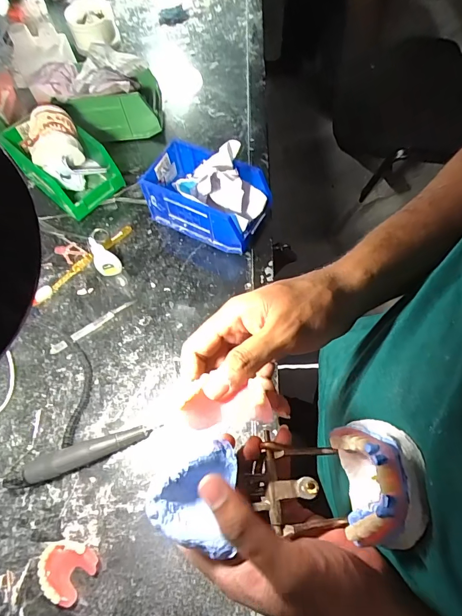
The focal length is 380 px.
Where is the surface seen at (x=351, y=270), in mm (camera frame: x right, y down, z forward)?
(86, -27, 275)

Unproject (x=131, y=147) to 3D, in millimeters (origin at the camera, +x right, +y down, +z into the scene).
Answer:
(-184, -297, 713)

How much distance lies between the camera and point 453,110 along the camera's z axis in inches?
49.08

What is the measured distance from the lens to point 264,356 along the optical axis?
246 mm

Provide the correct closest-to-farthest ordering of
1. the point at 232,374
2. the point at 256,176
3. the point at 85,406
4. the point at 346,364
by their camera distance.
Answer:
the point at 232,374, the point at 346,364, the point at 85,406, the point at 256,176

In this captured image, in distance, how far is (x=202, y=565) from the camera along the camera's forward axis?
0.756 feet

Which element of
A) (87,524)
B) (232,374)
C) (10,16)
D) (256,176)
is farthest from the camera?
(10,16)

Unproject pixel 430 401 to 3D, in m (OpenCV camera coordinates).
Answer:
(0.107, 0.050, 0.204)

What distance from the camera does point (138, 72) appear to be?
0.675 m

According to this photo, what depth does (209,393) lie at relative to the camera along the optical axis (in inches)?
9.82

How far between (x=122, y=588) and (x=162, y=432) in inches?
6.64

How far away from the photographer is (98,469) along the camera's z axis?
0.471 meters

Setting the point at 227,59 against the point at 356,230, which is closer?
the point at 227,59

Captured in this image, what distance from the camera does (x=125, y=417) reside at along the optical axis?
19.56 inches

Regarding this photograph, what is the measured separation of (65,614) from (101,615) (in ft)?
0.127

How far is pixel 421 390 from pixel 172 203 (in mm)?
445

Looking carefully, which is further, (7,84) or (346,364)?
(7,84)

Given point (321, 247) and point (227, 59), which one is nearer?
point (227, 59)

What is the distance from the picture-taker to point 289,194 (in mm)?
1673

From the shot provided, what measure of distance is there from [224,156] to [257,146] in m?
0.167

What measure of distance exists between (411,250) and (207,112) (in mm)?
576

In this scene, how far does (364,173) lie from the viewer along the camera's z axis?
5.406 feet

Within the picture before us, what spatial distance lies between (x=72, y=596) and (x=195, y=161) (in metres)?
0.571
